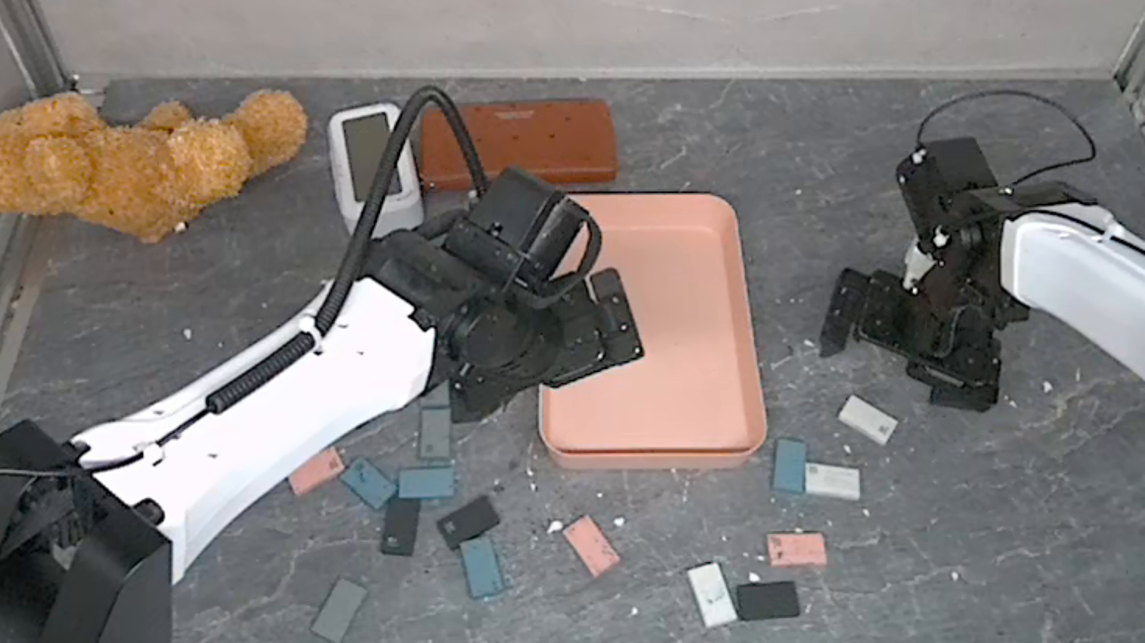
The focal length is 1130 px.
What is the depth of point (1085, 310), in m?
0.64
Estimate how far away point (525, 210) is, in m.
0.67
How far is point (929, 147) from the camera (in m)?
0.83
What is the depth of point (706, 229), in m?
1.10
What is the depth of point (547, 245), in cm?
68.7
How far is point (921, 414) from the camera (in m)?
0.98
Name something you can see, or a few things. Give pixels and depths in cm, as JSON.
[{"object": "black eraser pile", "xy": [469, 520], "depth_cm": 92.1}, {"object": "white eraser front", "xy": [708, 584], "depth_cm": 88.1}, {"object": "black eraser front", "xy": [754, 598], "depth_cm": 88.7}, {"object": "grey eraser", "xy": [338, 607], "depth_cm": 87.4}, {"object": "teal eraser pile", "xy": [363, 480], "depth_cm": 93.3}, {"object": "pink eraser", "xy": [592, 547], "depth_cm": 89.9}]
